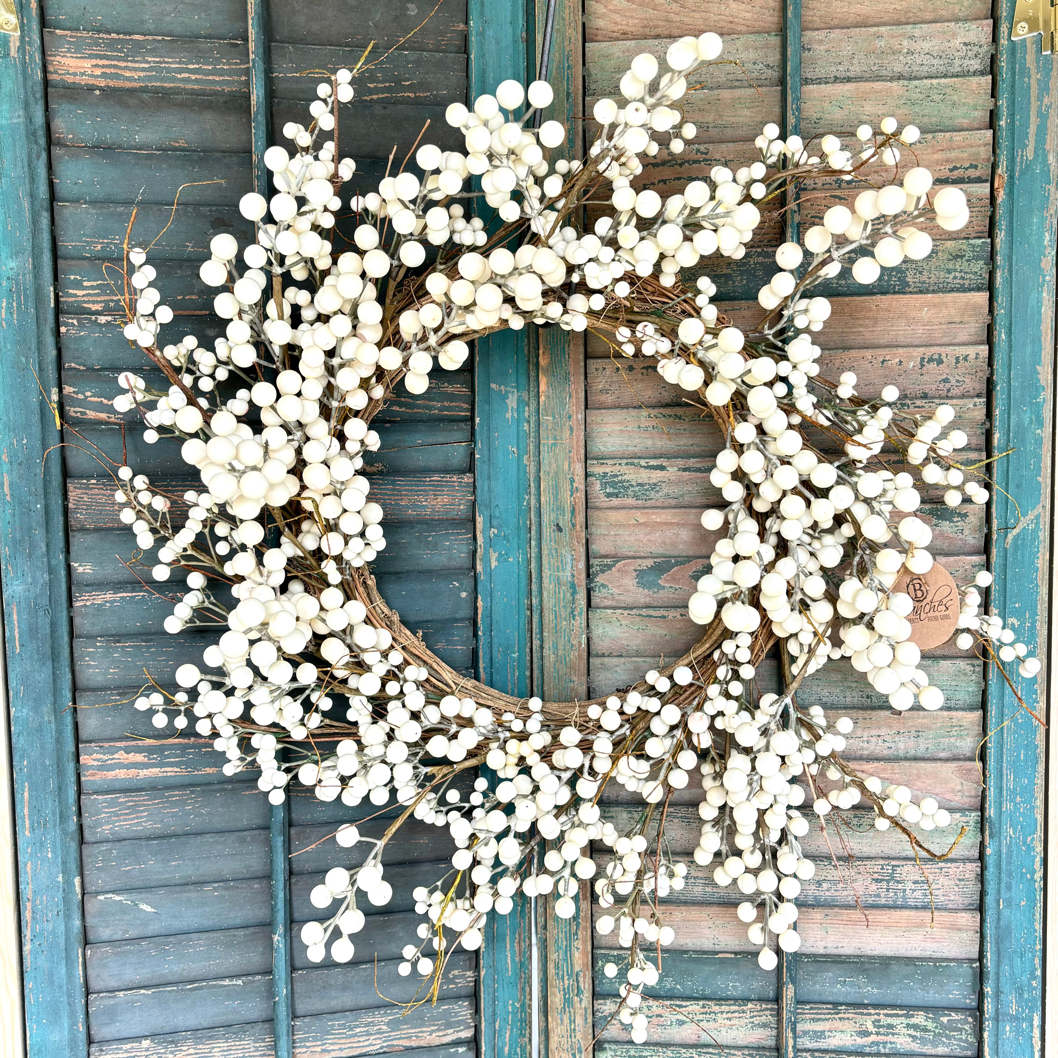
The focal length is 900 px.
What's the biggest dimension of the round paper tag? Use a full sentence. End to end, the round paper tag spans about 54 mm.
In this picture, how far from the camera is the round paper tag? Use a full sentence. The picture puts the round paper tag at a depth of 589 mm.
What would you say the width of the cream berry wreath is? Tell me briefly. The cream berry wreath has a width of 610 mm.
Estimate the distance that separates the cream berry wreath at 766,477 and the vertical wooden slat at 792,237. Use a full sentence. The vector from the cream berry wreath at 766,477 to the vertical wooden slat at 792,237 has a length of 174 mm.
